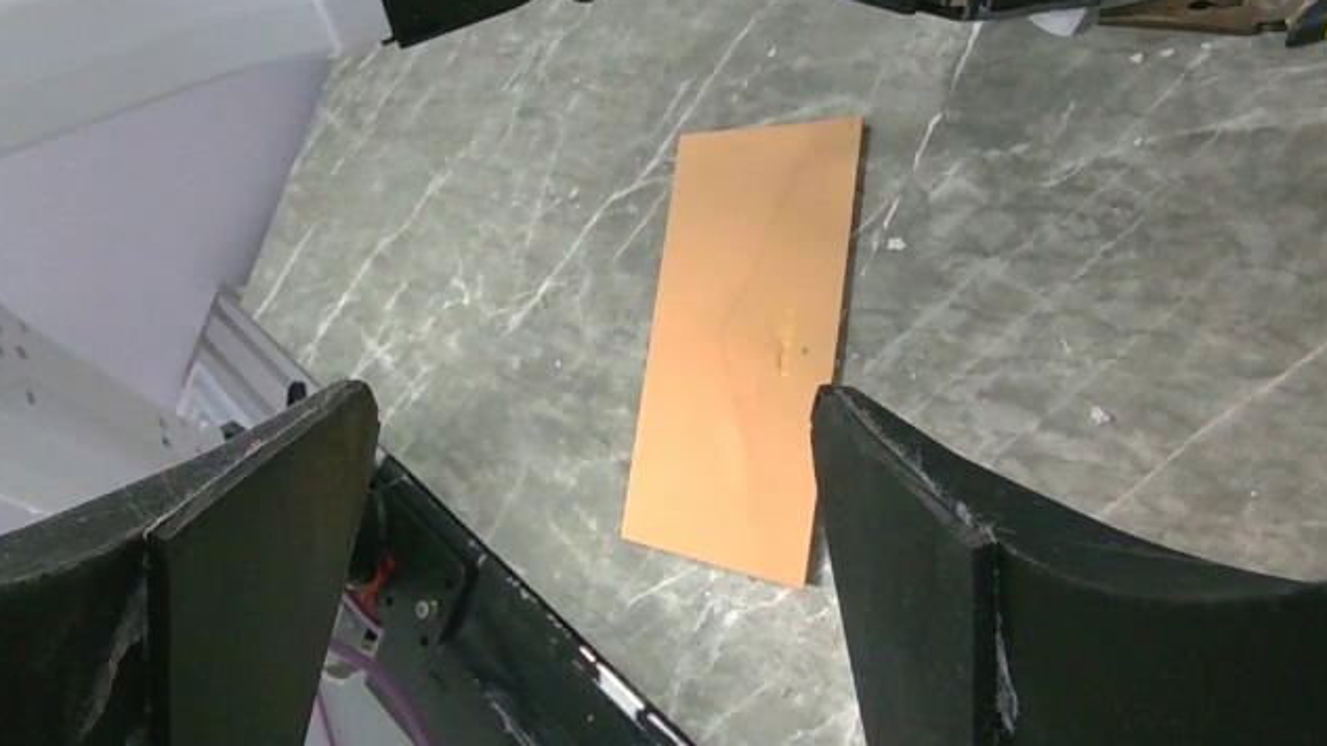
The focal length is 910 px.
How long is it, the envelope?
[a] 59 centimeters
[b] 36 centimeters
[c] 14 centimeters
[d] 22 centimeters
[d] 22 centimeters
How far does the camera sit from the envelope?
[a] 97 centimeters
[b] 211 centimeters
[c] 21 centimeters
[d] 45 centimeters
[d] 45 centimeters
